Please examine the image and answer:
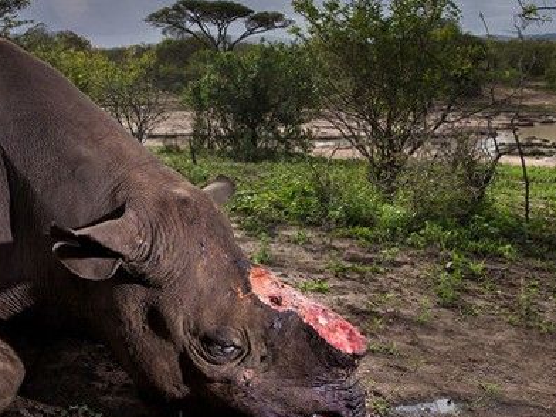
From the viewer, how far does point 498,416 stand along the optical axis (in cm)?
499

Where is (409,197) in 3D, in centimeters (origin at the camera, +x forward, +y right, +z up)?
(1099, 176, 15)

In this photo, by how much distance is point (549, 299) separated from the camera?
7.85m

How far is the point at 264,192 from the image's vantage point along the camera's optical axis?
1242 cm

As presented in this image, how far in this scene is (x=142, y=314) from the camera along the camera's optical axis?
393cm

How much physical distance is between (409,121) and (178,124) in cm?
1795

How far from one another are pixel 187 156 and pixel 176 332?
666 inches

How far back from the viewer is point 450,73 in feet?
42.3

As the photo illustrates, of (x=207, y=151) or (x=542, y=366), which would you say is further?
(x=207, y=151)

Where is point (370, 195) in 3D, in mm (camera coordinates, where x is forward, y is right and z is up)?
(11738, 1336, 201)

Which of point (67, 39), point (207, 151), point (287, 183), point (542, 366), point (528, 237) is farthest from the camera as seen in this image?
point (67, 39)

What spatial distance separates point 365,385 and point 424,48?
8720 millimetres

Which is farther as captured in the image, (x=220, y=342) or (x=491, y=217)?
(x=491, y=217)

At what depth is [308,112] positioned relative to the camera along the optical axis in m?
21.9

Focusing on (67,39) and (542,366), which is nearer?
(542,366)

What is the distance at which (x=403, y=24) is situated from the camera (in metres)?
12.8

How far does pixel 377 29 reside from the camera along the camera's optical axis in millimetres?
12855

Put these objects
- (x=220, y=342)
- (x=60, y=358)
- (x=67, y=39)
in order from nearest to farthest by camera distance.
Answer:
(x=220, y=342)
(x=60, y=358)
(x=67, y=39)

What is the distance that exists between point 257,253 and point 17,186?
447 cm

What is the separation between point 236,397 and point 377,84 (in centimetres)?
1001

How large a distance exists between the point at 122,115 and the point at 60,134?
18.1 m

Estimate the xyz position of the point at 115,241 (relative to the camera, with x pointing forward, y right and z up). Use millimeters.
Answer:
(3667, -776, -160)

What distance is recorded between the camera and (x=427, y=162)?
11.5 metres
